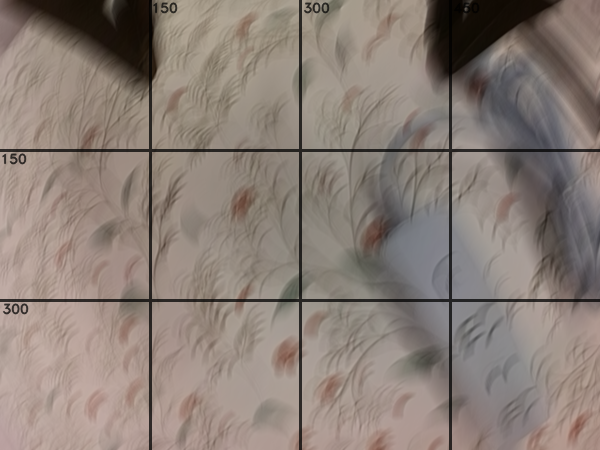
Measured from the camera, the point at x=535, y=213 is 0.176 m away.
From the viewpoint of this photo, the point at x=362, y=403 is 0.189 m away.
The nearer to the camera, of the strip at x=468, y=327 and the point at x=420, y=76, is the strip at x=468, y=327.
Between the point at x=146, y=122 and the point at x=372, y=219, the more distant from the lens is the point at x=146, y=122.
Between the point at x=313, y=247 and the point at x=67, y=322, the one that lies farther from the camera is the point at x=67, y=322.
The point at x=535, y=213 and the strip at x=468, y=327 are 0.095 m apart.
